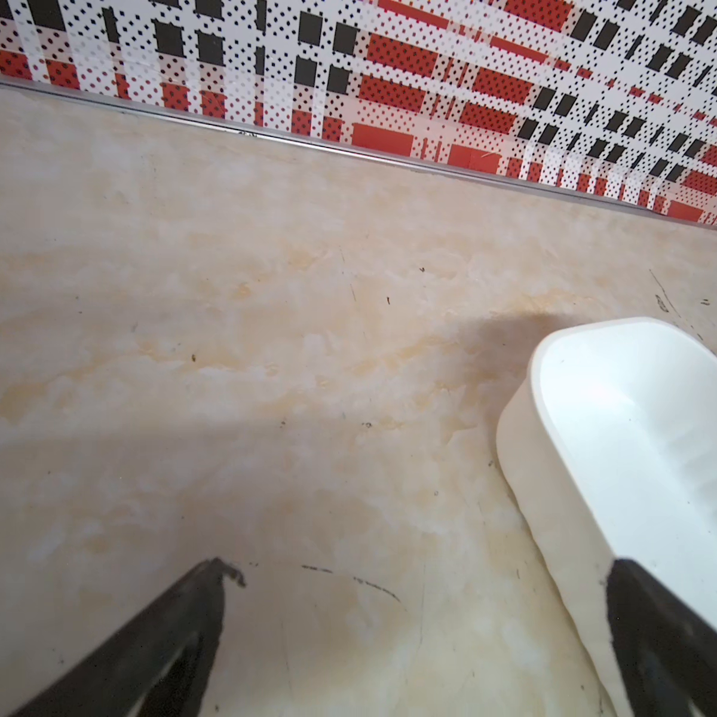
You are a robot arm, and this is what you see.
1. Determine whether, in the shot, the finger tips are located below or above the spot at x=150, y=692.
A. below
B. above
B
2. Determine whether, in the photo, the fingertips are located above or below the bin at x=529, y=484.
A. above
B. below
B
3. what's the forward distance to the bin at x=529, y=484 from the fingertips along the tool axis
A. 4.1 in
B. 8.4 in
A
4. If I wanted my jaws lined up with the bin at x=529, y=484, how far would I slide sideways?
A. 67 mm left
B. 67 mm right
B
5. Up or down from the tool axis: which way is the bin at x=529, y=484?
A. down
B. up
A
